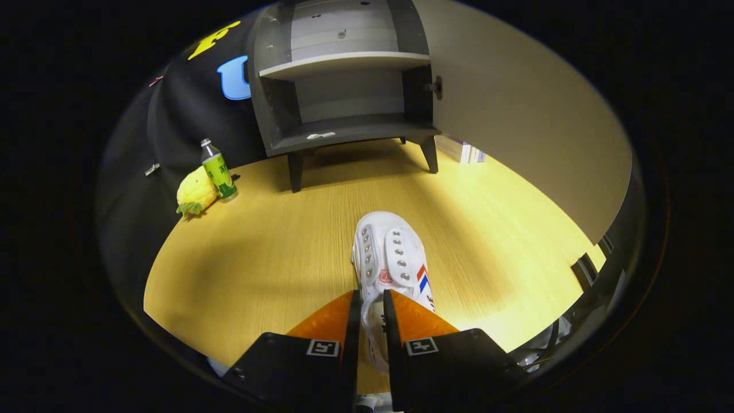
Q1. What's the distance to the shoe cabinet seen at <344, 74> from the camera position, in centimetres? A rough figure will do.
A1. 40 centimetres

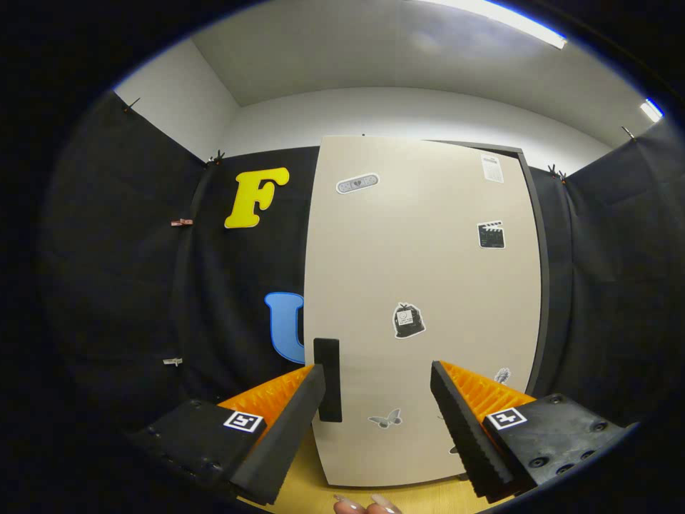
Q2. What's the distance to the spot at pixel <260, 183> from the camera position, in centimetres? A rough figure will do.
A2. 91 centimetres

